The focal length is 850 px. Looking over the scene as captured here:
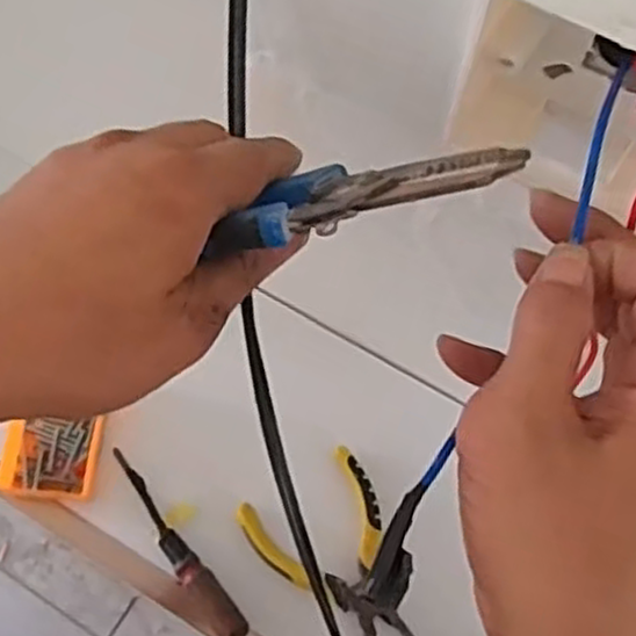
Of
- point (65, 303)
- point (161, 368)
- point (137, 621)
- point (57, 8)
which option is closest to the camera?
point (65, 303)

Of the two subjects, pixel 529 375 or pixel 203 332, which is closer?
pixel 529 375

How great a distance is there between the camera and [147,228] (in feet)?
0.820

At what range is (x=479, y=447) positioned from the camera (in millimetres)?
248

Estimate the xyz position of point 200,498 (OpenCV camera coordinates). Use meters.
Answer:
(-0.083, 0.126, 0.592)

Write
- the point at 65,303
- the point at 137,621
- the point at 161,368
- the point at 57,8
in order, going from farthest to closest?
the point at 57,8 > the point at 137,621 > the point at 161,368 > the point at 65,303

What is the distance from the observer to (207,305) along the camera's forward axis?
0.268 meters

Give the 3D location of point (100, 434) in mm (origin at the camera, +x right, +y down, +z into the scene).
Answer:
(-151, 81, 584)

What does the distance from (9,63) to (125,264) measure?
2.356 ft

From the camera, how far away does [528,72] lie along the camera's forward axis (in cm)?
31.7

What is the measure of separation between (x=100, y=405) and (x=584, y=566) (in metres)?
0.146

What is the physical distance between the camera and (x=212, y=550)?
573 millimetres

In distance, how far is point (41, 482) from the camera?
1.922ft

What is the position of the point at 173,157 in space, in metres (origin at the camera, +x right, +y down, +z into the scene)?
(-0.045, -0.050, 0.265)

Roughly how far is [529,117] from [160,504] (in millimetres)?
381

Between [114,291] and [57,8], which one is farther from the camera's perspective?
[57,8]

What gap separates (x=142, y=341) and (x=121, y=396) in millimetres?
20

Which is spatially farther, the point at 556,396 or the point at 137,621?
the point at 137,621

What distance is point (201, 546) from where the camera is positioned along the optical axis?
22.56 inches

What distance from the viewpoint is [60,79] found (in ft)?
2.921

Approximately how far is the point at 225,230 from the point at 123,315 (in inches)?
1.93

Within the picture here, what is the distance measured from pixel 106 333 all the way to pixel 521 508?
0.420ft

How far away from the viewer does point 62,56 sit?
0.877 metres
